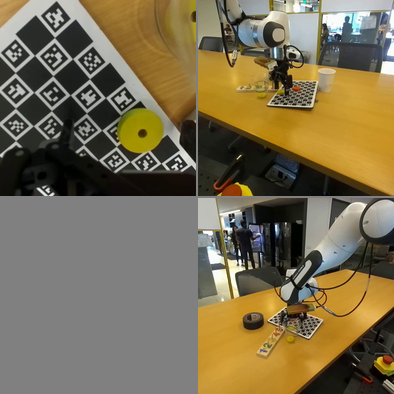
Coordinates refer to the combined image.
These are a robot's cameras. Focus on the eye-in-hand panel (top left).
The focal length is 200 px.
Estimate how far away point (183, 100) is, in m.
0.170
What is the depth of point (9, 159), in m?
0.102
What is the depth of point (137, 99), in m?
0.161
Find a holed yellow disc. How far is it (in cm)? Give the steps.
Position in the image: (141, 126)
Edge pixels: (116, 130), (163, 130)
Apparent size = 163 - 116 = 47 px
Physical size ≈ 3.7 cm
Distance = focal length × physical size / apparent size = 200 × 3.7 / 47 = 15.7 cm
